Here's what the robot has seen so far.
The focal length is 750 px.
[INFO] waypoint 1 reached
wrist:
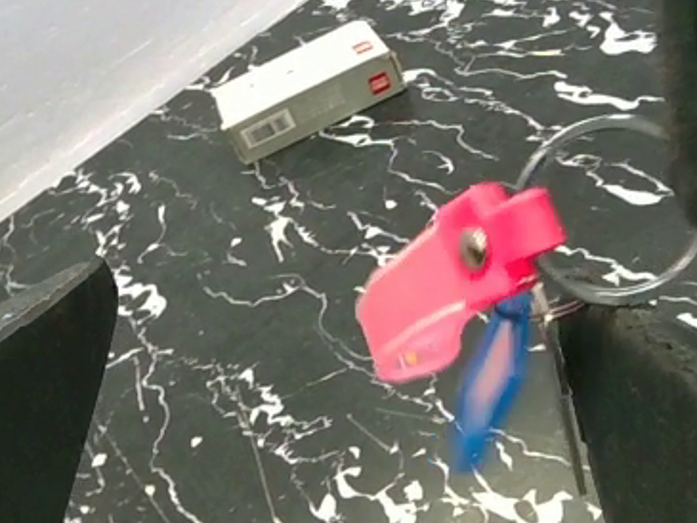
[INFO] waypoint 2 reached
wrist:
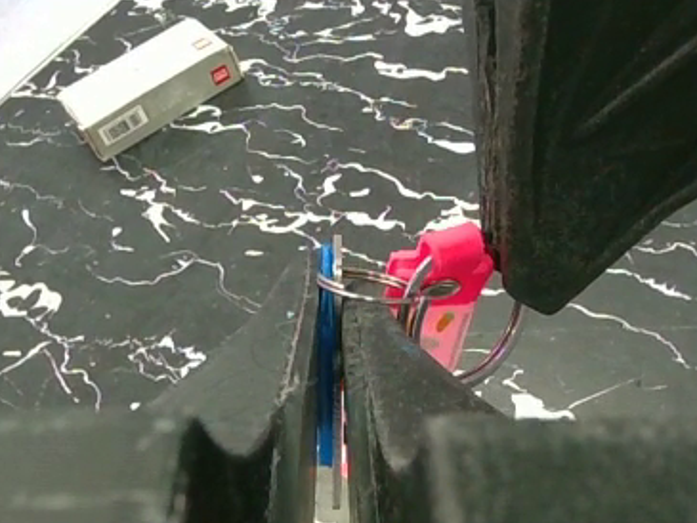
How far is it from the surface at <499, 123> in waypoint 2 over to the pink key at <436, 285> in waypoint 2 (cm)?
3.3 cm.
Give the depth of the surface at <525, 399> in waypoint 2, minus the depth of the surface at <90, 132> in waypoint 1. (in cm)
-23.8 cm.
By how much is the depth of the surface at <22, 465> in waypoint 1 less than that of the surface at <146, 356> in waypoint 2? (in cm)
27.5 cm.
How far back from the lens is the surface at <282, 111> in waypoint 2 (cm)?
49.1 cm.
